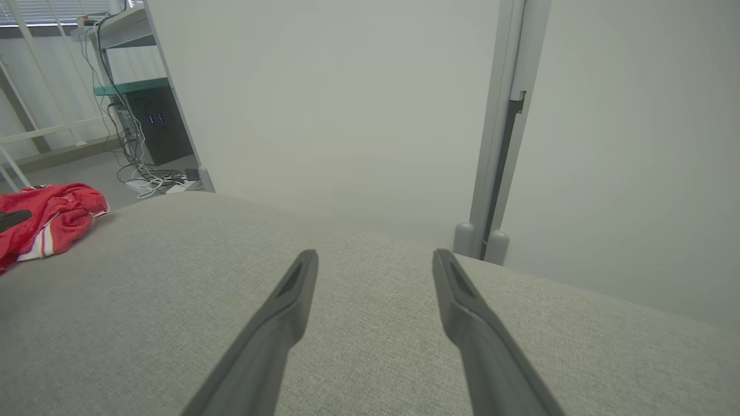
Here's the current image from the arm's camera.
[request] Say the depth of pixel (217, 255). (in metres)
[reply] 0.327 metres
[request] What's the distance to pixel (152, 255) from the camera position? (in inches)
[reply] 13.0 inches
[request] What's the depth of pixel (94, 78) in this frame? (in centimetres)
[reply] 222.1 centimetres
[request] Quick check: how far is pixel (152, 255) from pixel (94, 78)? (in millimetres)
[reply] 3025 millimetres
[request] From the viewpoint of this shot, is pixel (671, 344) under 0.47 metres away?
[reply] Yes
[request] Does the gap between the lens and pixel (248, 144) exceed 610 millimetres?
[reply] Yes
